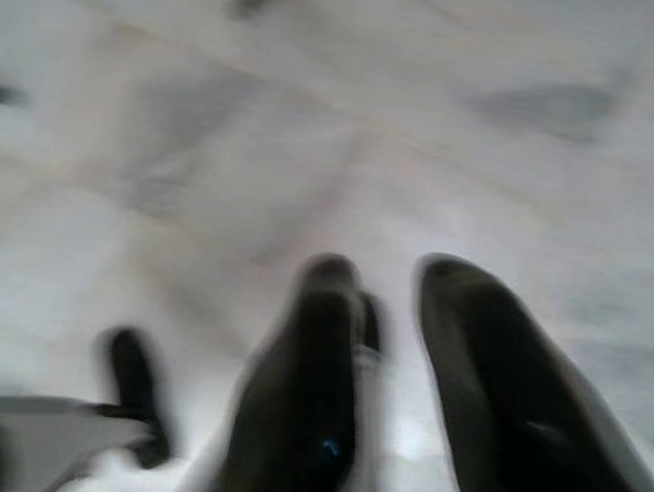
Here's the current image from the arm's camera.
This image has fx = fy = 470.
1. Is point (61, 487) more in the foreground than point (107, 378)? Answer in JSON.
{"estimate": true}
2. When you look at this picture and think about how far things are from the camera, which would you say is nearer, point (143, 53) or point (127, 358)? Answer in JSON.
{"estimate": "point (127, 358)"}
3. Depth estimate for point (85, 113), please. Measure in m. Answer in JSON.
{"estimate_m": 0.753}
4. What's the distance to point (73, 126) from the camera position? Measure in m. Answer in JSON.
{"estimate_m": 0.752}
5. What's the distance to point (321, 13) from the camera position? Measure in m. Answer in JSON.
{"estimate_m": 0.732}
6. Give the 3D distance separating point (107, 378) and point (73, 126). Measure in m. Answer in JSON.
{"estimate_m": 0.430}
7. how far is point (127, 358) from point (143, 53) in real life
Measure in m. Answer in JSON.
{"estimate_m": 0.499}
